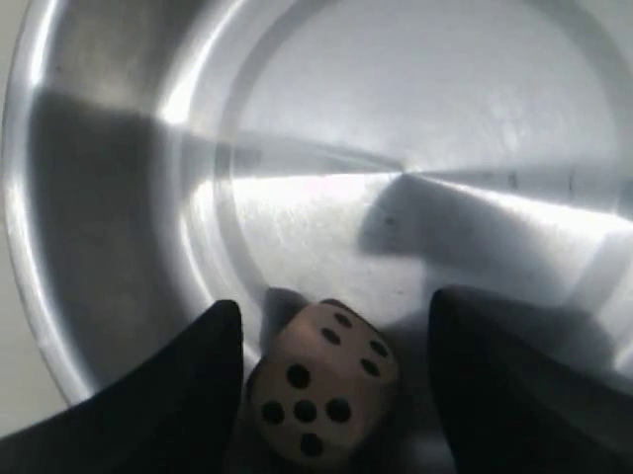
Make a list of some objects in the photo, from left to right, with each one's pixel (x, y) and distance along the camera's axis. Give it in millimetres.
1. silver metal bowl: [164, 160]; 146 mm
2. pink dice: [326, 381]; 107 mm

